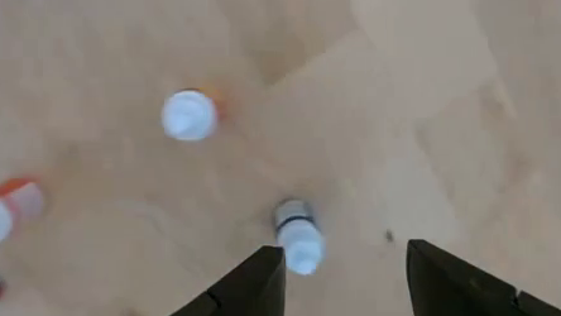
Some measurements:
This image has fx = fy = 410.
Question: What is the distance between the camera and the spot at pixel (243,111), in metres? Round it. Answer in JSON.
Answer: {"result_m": 0.18}

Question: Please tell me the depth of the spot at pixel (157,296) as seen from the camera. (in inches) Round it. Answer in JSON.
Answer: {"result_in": 8}

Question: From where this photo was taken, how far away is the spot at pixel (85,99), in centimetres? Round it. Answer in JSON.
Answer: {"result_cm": 18}

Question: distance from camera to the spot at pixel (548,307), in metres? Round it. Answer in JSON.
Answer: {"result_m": 0.06}

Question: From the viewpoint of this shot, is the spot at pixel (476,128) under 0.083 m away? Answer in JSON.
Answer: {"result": false}

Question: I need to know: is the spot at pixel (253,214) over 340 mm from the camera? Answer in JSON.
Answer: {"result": false}

